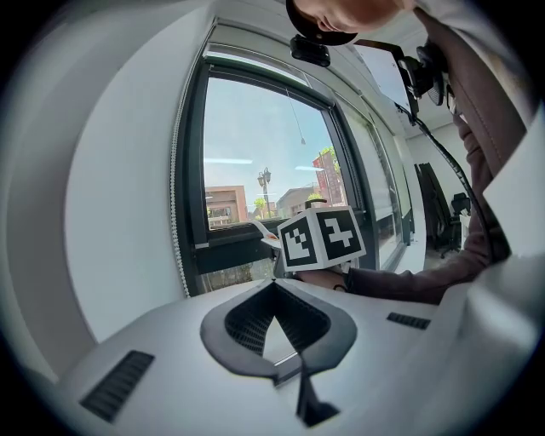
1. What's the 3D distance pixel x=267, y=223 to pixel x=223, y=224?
13.3 cm
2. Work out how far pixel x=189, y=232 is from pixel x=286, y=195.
36.0 cm
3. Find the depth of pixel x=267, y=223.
39.6 cm
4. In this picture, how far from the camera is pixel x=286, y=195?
49.9 cm
